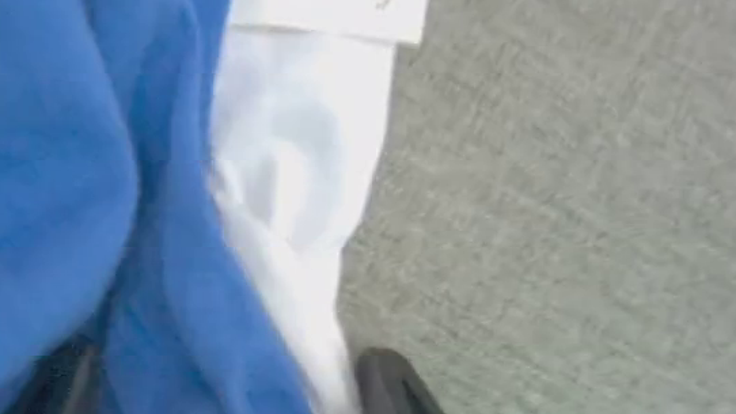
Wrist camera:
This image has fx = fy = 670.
I'd like the distance from the camera to the surface at (x=356, y=276).
Answer:
4.1in
I'd like the distance from the camera to the surface at (x=581, y=371).
Answer:
4.3in
I'd like the distance from the camera to the surface at (x=637, y=8).
Answer:
4.8in
I'd like the distance from the camera to the surface at (x=611, y=236).
Answer:
4.5in
